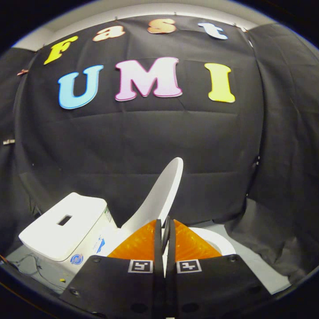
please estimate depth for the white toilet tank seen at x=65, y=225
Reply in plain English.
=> About 34.8cm.
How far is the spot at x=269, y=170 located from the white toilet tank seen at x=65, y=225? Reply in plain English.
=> 113.8cm
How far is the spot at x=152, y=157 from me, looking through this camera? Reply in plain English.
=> About 86.6cm from the camera.
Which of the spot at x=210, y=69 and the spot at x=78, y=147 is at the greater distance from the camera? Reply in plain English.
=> The spot at x=78, y=147 is further.
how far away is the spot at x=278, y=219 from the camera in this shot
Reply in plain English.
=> That's 62.5cm.
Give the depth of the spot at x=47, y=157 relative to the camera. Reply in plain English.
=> About 83.4cm from the camera.
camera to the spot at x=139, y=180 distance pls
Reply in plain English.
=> Estimated at 92.4cm.
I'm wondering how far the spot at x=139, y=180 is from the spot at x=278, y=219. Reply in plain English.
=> Somewhere around 103.6cm.
